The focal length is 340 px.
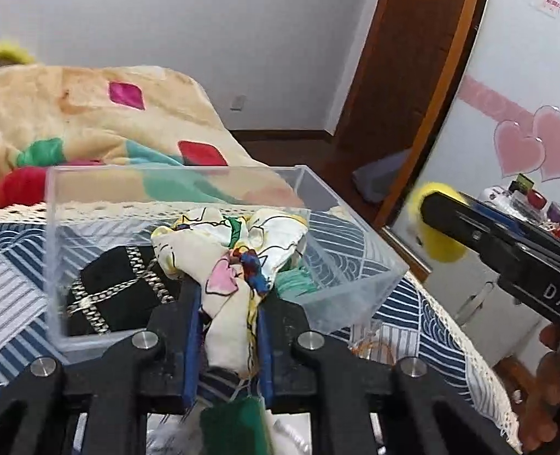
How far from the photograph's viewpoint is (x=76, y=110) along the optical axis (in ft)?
1.777

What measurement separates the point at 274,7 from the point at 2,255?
182.7 cm

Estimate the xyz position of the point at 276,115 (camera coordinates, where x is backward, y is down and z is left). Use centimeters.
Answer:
(-211.0, -72.8, 0.9)

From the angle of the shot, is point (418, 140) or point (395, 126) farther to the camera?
point (395, 126)

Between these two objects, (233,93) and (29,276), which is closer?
(29,276)

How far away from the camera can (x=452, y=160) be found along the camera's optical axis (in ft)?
4.007

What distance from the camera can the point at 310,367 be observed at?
0.260 feet

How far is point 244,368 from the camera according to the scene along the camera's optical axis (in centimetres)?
10.2

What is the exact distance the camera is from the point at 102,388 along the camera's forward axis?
60 millimetres

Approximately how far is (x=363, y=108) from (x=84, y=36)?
5.808ft

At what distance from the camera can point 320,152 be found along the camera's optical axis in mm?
2300

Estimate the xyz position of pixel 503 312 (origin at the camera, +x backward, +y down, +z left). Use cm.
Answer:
(-74.4, 24.2, -61.2)

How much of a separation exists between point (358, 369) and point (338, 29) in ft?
7.545

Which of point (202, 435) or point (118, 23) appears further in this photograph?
point (118, 23)

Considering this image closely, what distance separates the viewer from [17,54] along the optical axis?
2.984 ft

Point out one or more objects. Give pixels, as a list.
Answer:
- silver chain [115,292]
- clear rectangular plastic box [349,297]

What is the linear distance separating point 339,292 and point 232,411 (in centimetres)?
10.2

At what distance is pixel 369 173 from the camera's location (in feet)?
6.110
